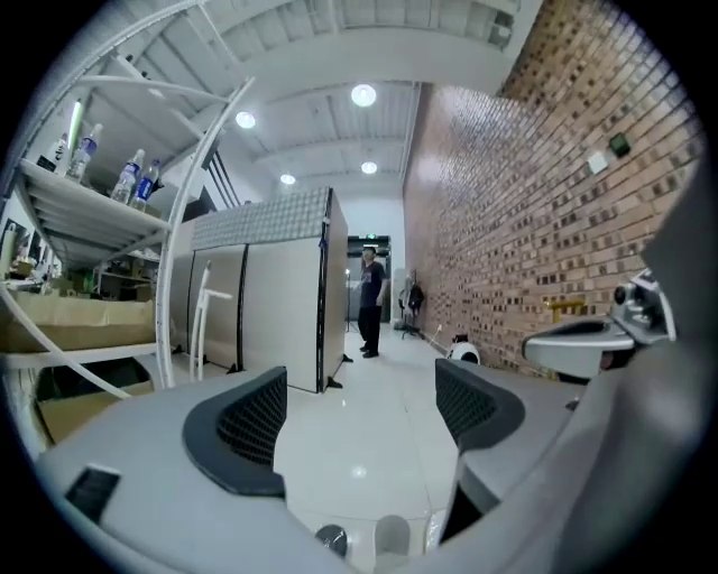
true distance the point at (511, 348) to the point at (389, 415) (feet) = 3.4
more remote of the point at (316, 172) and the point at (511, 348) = point at (316, 172)
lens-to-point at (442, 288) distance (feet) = 8.3
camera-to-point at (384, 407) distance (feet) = 3.5
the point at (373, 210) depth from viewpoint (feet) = 20.1
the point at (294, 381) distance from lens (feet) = 4.2
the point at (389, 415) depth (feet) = 3.2
